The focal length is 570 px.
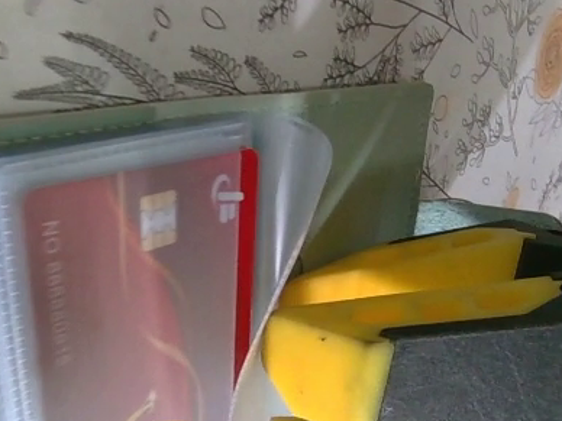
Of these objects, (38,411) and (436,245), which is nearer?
(38,411)

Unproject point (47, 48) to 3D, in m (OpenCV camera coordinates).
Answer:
(-0.040, -0.028, 0.095)

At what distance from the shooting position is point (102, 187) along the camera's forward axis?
101 mm

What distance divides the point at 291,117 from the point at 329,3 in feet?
0.104

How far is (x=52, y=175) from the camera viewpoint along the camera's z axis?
0.094m

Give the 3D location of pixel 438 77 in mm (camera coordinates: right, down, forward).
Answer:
(51, -44, 196)

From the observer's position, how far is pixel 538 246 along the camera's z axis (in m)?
0.143

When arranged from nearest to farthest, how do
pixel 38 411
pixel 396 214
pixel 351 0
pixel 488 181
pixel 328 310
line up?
1. pixel 38 411
2. pixel 328 310
3. pixel 351 0
4. pixel 396 214
5. pixel 488 181

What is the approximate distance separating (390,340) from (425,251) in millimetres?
55

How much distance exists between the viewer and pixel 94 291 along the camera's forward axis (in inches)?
4.13

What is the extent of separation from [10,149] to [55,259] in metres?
0.021

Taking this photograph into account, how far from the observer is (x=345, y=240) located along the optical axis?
0.561ft

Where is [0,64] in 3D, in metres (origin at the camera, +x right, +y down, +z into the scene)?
(-0.046, -0.024, 0.089)

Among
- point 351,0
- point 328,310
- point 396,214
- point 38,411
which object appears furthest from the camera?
point 396,214

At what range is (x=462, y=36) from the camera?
0.661ft

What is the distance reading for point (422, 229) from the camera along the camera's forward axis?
20.9 cm

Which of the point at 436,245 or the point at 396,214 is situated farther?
the point at 396,214

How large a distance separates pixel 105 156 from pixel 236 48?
0.141 ft

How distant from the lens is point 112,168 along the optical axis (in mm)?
102

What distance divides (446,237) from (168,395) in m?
0.085

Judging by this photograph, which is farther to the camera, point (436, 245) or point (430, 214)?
point (430, 214)

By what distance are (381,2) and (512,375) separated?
10.6 cm

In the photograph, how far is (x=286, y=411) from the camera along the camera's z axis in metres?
0.163
